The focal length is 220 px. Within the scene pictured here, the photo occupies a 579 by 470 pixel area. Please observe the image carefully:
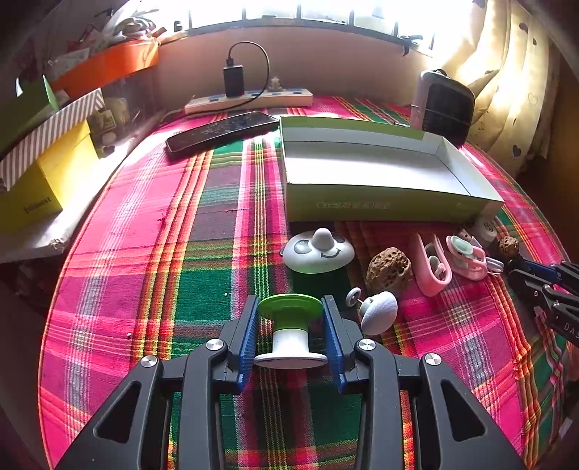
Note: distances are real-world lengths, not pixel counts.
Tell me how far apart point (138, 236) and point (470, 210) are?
0.310 m

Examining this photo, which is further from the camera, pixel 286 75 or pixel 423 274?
pixel 286 75

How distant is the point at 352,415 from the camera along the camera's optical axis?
0.087m

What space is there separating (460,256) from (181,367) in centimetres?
18.2

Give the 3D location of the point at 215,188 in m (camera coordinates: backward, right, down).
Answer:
(-0.199, -0.070, -0.054)

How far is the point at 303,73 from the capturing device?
1.480ft

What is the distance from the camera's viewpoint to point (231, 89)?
0.352 metres

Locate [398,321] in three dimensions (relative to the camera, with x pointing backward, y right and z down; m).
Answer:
(-0.121, 0.068, 0.047)

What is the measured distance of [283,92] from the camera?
37.9cm

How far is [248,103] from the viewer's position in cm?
36.3

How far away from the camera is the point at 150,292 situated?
129 millimetres

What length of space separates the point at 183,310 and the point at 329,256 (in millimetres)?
95

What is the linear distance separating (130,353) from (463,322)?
0.732 ft

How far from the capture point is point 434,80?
0.714ft

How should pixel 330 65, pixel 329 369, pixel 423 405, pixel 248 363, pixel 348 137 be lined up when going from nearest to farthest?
pixel 423 405
pixel 248 363
pixel 329 369
pixel 348 137
pixel 330 65

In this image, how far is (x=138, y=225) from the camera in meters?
0.169

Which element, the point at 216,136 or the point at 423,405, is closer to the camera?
the point at 423,405

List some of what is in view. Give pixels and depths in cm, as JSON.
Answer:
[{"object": "green-topped spool", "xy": [290, 327], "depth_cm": 9.7}, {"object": "open box", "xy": [380, 206], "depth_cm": 15.9}]
